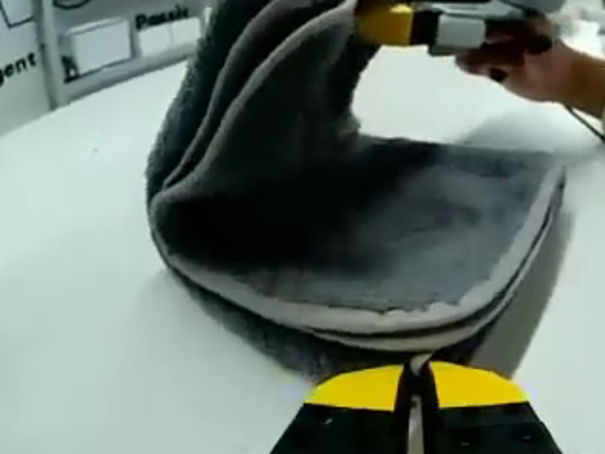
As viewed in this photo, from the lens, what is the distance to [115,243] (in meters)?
0.292

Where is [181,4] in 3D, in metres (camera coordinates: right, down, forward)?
(-0.977, -1.543, 2.520)

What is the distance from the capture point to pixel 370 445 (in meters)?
0.074

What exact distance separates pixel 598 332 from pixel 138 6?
2.943 meters

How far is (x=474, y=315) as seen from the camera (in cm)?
14.5

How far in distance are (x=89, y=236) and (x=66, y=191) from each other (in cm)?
13.9

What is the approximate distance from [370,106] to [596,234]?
0.326 m

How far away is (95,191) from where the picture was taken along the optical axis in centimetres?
38.9

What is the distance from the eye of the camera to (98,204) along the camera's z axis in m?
0.359

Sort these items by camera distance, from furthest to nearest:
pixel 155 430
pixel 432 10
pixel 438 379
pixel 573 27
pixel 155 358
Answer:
pixel 573 27 → pixel 432 10 → pixel 155 358 → pixel 155 430 → pixel 438 379

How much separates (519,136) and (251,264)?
0.917ft

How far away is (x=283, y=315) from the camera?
0.171m

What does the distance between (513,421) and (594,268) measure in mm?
155

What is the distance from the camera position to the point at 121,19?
6.451 ft

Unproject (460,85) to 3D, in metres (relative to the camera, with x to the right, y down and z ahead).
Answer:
(0.215, -0.198, 0.502)

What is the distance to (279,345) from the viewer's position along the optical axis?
18.7 cm

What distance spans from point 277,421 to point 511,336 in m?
0.109

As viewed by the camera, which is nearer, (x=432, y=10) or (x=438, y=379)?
(x=438, y=379)

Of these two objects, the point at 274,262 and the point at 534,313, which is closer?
the point at 534,313

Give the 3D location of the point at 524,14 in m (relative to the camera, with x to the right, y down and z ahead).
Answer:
(0.154, -0.155, 0.227)

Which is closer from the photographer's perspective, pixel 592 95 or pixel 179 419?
pixel 179 419

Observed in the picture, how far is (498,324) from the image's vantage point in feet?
0.546

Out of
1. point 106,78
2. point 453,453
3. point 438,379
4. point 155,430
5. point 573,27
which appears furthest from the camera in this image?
point 106,78
